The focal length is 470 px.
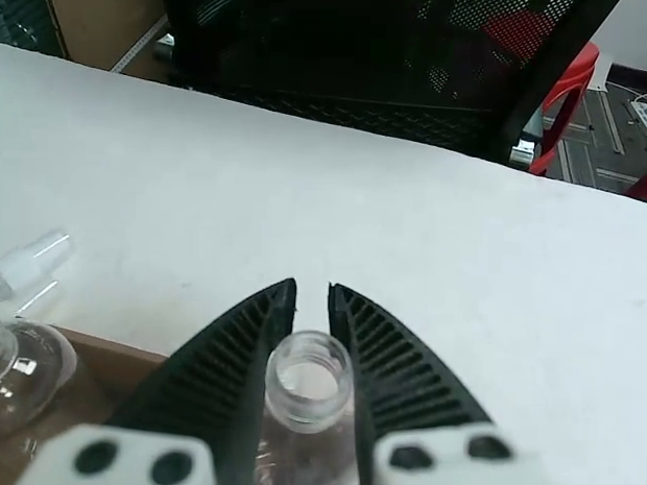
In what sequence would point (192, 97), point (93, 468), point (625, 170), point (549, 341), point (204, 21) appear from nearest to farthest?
point (93, 468), point (549, 341), point (192, 97), point (204, 21), point (625, 170)

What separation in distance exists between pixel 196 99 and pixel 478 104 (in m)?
0.279

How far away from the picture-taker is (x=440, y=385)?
0.095m

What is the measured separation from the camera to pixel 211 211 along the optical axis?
0.331 m

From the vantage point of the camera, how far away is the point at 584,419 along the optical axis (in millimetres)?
260

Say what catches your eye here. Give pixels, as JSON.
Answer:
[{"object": "bottle", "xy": [311, 391]}]

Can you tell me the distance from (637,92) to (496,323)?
6.618 ft

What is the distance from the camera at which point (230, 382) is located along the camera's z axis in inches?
3.82

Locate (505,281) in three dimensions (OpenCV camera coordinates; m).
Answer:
(0.124, 0.026, 0.319)

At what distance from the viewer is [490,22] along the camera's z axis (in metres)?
0.395

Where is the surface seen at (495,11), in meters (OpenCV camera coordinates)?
(0.141, -0.189, 0.385)

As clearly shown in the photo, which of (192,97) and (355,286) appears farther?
(192,97)

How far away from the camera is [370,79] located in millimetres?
487

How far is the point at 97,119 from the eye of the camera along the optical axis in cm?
38.1

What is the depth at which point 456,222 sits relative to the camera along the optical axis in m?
0.352

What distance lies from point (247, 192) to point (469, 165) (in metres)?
0.189

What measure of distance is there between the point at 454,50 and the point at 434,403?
412mm

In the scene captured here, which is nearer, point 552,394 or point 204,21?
point 552,394
